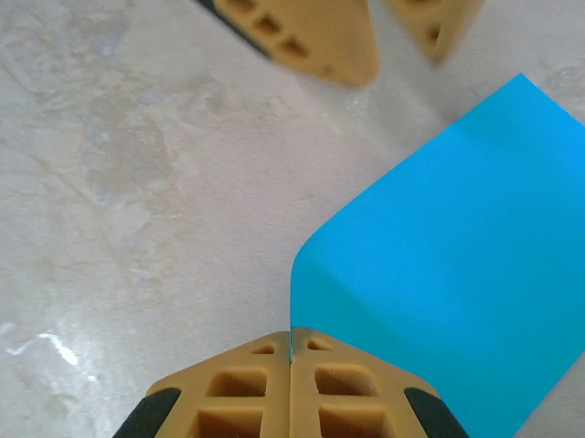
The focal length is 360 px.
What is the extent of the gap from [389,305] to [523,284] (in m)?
0.053

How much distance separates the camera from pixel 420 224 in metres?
0.153

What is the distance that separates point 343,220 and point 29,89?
191 millimetres

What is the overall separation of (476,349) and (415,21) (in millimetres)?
114

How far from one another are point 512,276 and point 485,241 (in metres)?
0.017

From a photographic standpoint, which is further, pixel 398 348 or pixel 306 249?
pixel 306 249

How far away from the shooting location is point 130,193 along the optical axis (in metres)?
0.173

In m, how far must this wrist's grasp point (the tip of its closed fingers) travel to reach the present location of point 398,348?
0.059

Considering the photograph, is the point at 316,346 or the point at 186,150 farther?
the point at 186,150

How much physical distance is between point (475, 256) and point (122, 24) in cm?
23.9

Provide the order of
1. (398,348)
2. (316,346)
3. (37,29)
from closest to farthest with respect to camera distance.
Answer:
1. (316,346)
2. (398,348)
3. (37,29)

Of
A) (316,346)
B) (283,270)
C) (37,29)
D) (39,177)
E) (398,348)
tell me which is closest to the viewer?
(316,346)

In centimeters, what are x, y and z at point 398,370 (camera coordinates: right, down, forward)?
(2.1, 3.0, 7.0)

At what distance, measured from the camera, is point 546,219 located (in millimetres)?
149

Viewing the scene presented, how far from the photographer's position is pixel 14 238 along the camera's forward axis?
165 mm

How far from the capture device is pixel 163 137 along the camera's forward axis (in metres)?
0.186

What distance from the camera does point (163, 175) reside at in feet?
0.579

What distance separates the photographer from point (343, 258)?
0.499 feet

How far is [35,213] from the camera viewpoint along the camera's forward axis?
0.170 m

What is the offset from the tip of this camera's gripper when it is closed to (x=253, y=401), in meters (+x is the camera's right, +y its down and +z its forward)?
(-0.007, -0.003, -0.034)

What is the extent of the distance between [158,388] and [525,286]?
13.8 centimetres

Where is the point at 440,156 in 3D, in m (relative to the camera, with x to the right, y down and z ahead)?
(0.070, -0.028, 0.167)

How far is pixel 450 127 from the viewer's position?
0.571 ft

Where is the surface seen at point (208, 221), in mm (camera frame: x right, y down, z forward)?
(-38, 2, 166)

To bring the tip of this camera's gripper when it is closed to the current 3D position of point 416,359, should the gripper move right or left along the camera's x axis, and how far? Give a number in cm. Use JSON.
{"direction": "right", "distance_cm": 4.6}

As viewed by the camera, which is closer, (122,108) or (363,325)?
(363,325)

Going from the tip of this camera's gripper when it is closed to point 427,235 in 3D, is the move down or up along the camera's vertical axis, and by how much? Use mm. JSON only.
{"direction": "up", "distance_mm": 26}
